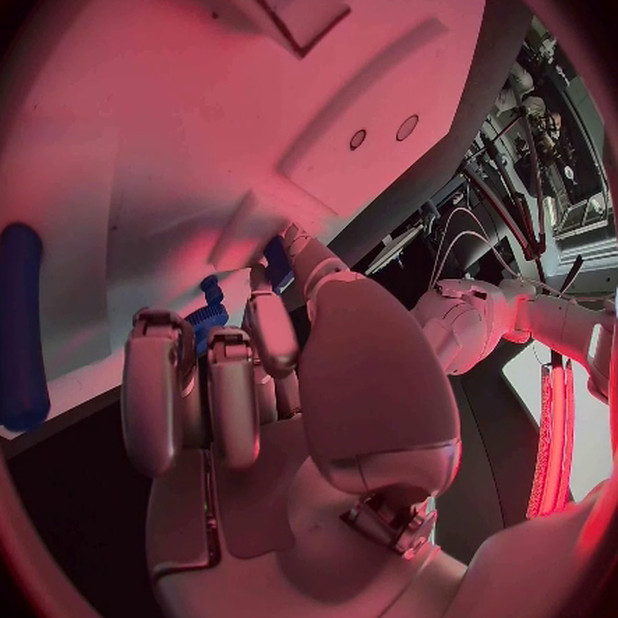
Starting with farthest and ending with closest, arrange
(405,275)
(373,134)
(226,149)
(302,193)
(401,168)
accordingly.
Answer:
(405,275), (401,168), (302,193), (373,134), (226,149)

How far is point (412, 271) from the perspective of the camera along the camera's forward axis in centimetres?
214.9

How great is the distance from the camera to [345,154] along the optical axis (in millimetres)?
97

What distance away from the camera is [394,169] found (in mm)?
158

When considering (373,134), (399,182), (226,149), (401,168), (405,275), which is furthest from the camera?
(405,275)

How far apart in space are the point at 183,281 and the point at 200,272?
13 millimetres

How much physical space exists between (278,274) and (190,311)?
0.089 meters

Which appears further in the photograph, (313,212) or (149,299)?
(313,212)

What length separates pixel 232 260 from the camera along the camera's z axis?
0.118m

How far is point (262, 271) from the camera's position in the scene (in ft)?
0.450

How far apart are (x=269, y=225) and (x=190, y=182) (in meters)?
0.061

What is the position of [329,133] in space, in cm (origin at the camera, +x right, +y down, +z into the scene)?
(1.1, -6.9, 7.7)

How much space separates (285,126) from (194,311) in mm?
142

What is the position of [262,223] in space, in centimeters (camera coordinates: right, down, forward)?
(-2.9, -4.3, 11.0)

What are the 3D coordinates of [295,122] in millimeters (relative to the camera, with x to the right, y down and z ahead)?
(-6, -68, 69)

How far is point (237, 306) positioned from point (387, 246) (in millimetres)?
1491

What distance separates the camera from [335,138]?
0.270 feet

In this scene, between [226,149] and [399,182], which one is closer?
[226,149]

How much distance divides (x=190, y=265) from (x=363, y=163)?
0.131 m

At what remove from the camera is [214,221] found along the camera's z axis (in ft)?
0.291

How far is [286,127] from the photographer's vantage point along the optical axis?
0.228 ft

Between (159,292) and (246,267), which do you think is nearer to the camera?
(159,292)

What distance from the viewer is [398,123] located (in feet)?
0.306
